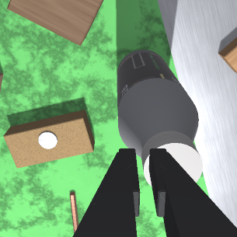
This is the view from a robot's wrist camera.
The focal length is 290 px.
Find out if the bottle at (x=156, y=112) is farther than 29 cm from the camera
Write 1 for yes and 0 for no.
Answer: 0
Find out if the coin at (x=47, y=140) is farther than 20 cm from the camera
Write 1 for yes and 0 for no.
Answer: 1
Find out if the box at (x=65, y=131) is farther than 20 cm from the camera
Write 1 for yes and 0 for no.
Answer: 1
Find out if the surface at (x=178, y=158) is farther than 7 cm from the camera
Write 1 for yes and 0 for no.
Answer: 1
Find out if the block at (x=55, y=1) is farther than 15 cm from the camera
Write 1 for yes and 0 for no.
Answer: 1
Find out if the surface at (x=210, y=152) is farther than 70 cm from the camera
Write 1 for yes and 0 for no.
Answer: 0
